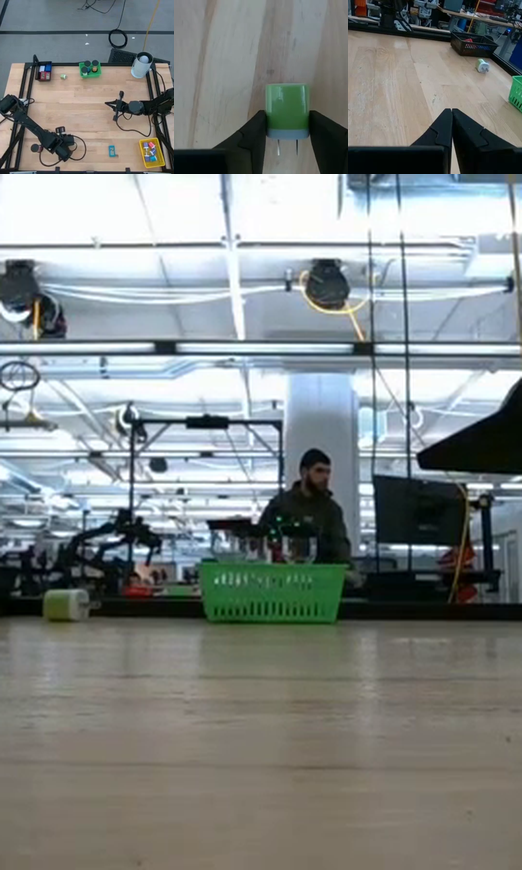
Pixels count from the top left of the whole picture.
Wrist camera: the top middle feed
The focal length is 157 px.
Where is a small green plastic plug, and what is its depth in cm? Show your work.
Location: (286, 111)
Opposite edges: (287, 83), (287, 140)
Size in pixels = 140 - 83 = 57 px
Real size ~ 3.4 cm
Depth = focal length * real size / size in pixels = 157 * 3.4 / 57 = 9.4 cm
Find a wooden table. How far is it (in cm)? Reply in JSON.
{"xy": [174, 72], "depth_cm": 12.7}
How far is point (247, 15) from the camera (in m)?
0.120
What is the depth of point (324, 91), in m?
0.120
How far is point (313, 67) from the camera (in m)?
0.119
